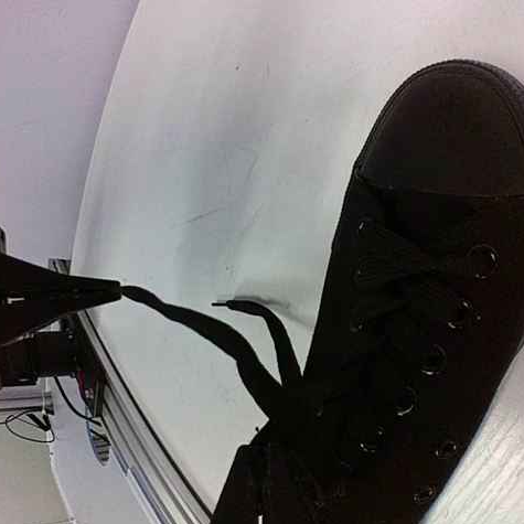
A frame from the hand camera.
Query: So how far away from us is the black shoe in this picture?
A) 10cm B) 7cm C) 4cm
Result: A)
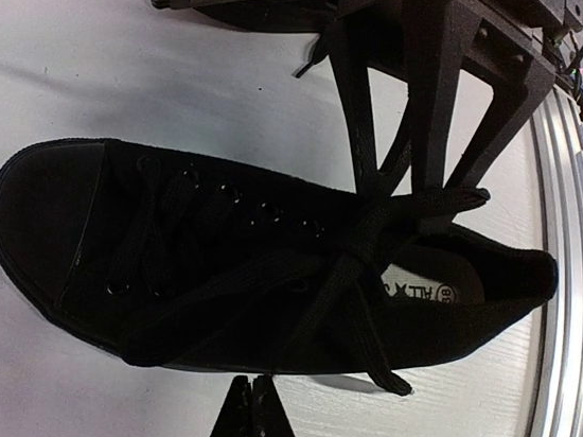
Query: So how far away from us is the rounded rubber toe cap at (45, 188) in this picture?
A) 24cm B) 89cm C) 12cm D) 46cm
Result: C)
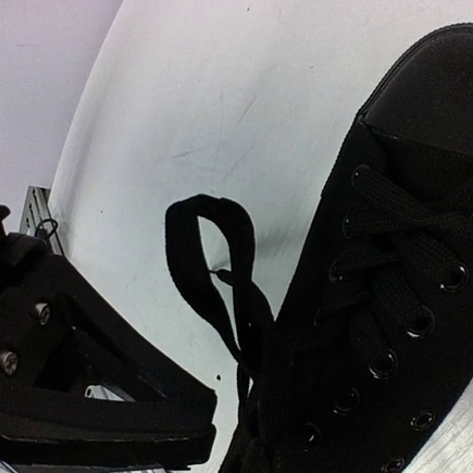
Query: So how far away from us is the shoe in this picture?
A) 16cm B) 10cm
Result: B)
